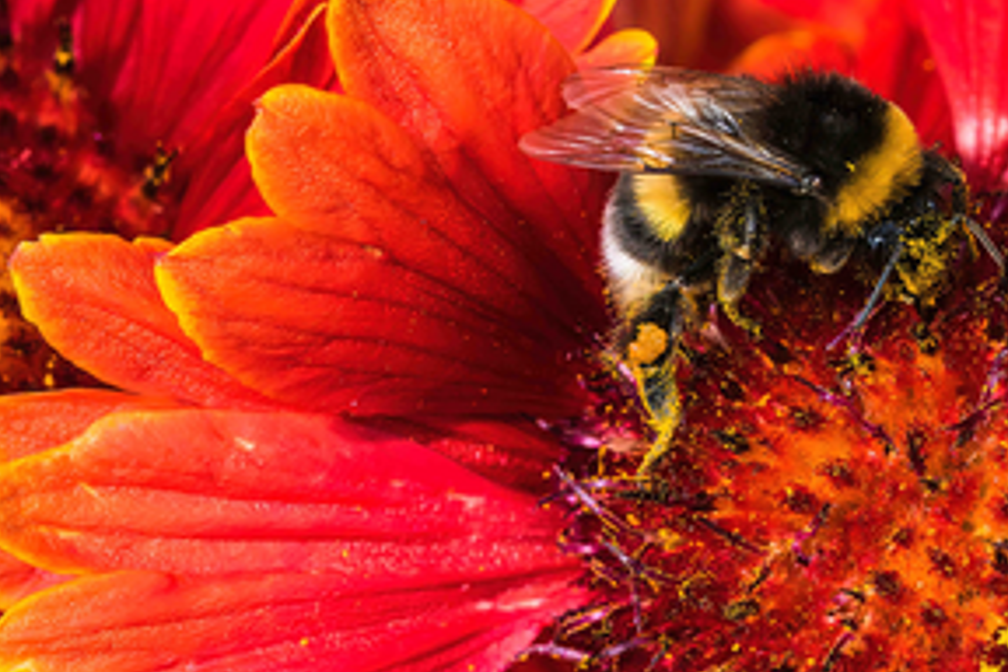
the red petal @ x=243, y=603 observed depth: 8 cm.
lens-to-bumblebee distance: 7 cm.
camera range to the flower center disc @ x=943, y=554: 8 cm.
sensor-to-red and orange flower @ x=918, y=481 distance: 8 cm.
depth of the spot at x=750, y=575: 8 cm.
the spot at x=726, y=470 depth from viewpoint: 8 cm.
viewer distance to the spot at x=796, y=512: 8 cm.
